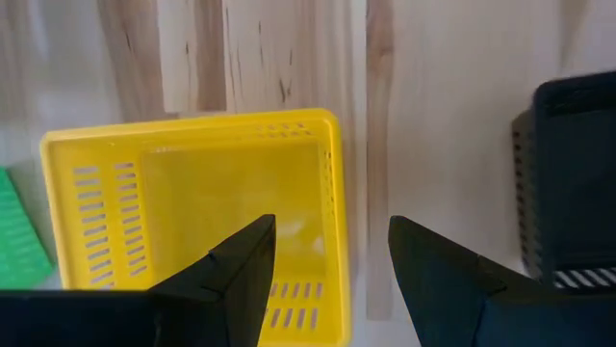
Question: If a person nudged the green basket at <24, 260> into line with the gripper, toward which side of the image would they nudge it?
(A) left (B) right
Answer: (B) right

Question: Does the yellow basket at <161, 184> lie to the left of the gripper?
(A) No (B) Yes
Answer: (B) Yes

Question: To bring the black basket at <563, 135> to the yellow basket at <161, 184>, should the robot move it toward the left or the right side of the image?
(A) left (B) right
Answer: (A) left

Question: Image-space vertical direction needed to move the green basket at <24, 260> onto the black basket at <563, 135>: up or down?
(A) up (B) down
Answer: (A) up

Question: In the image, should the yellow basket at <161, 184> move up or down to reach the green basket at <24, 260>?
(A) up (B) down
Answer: (B) down

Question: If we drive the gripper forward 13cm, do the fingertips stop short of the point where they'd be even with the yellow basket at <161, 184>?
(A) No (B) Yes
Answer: (A) No

